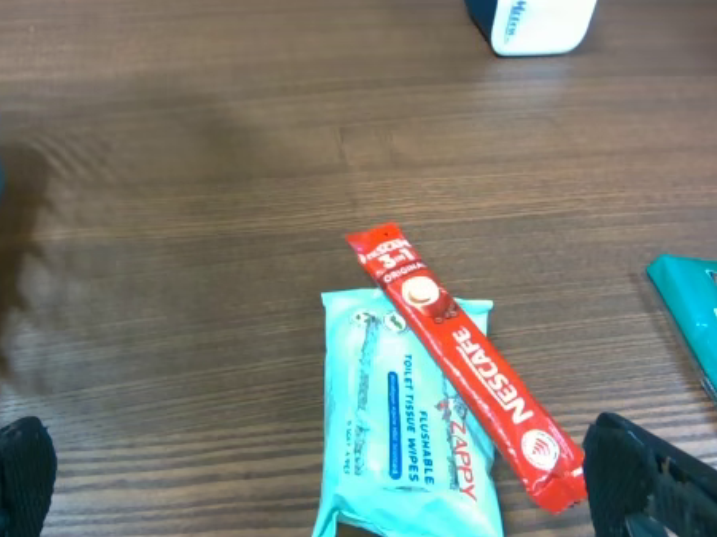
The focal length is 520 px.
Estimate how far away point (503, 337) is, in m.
0.27
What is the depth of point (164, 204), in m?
0.33
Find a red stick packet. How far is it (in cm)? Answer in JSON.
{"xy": [536, 445], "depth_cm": 20.0}
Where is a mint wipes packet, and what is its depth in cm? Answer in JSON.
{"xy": [409, 490], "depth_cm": 18.8}
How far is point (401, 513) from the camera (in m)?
0.19
